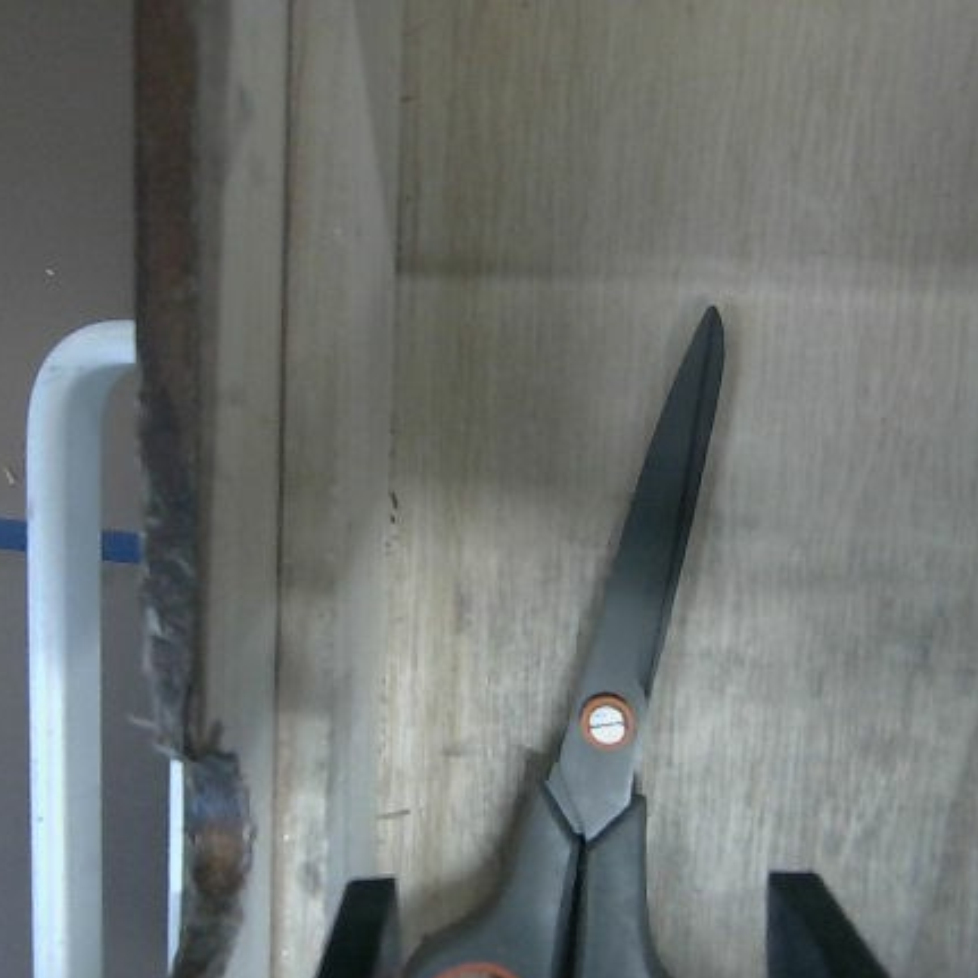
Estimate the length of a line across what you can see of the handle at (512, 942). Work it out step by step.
Real span ≈ 2.6 cm
Edge pixels: (438, 934), (562, 948)
Span in the image = √((562 - 438)² + (948 - 934)²) = 125 px
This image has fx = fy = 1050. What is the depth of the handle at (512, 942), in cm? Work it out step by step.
Distance = focal length · real span / span in the image = 1050 · 2.6 / 125 = 21.8 cm
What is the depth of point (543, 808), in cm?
21.0
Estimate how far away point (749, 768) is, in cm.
21.0
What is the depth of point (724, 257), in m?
0.20
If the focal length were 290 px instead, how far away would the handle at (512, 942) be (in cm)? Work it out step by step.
Distance = focal length · real span / span in the image = 290 · 2.6 / 125 = 6.0 cm
